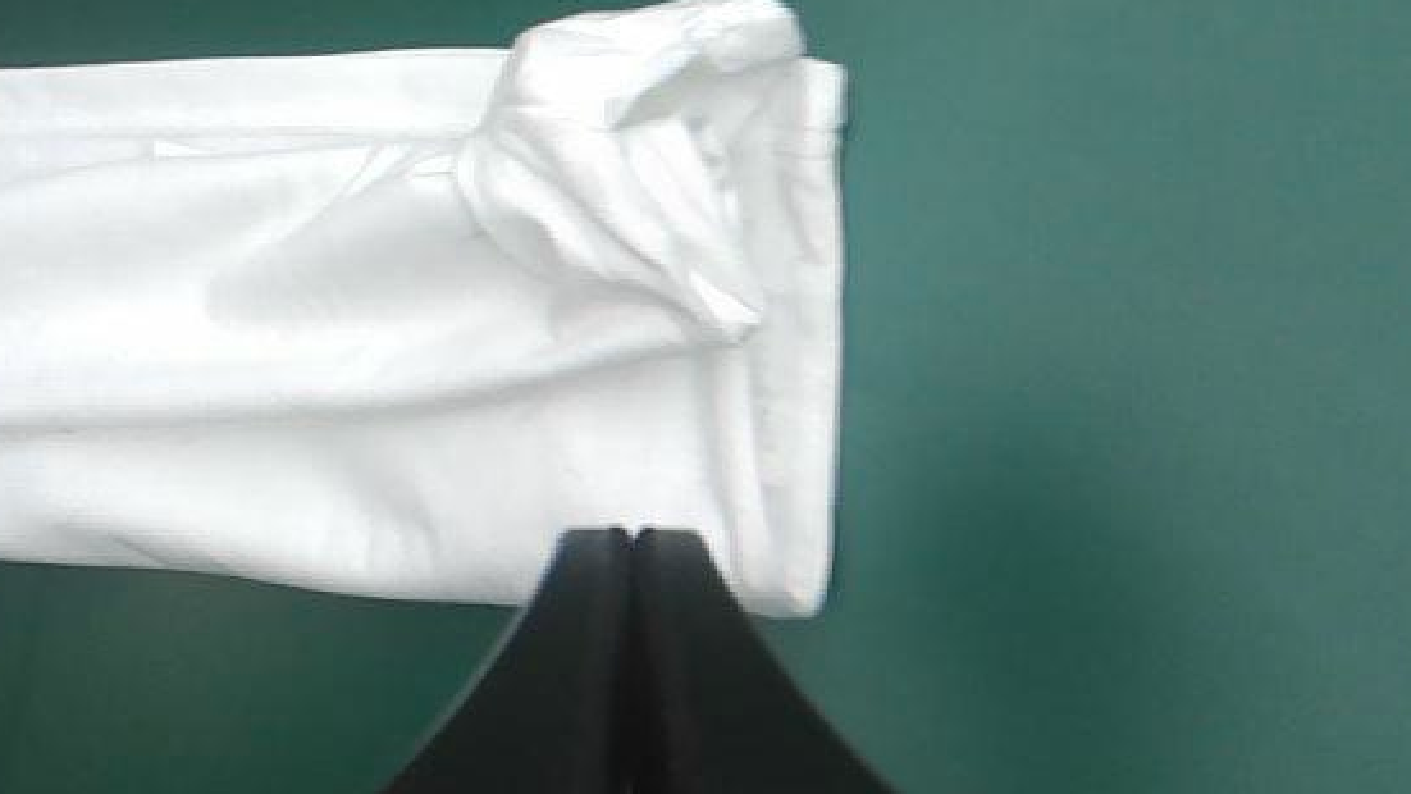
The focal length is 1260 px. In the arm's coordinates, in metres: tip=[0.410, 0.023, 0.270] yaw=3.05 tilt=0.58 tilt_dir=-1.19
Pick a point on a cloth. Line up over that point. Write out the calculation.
Cloth: at (367, 321)
Where the gripper would land: (840, 544)
Offset right in the image ≈ -0.124 m
Offset up in the image ≈ 0.053 m
Image right, in the arm's axes = (cos(yaw), sin(yaw)) = (cos(3.05), sin(3.05)) = (-0.996, 0.091)
Image up, in the arm's axes = (-sin(yaw), cos(yaw)) = (-0.091, -0.996)
Move = offset right · image right + offset up · image up = -0.124 · (-0.996, 0.091) + 0.053 · (-0.091, -0.996) = (0.119, -0.064) m
Goal = tip + move = (0.410, 0.023) + (0.119, -0.064) = (0.529, -0.041) m
Length of the move = √(0.119² + (-0.064)²) = 0.135 m
Already lined up (within 0.02 m)? 0.135 ≥ 0.02, so no
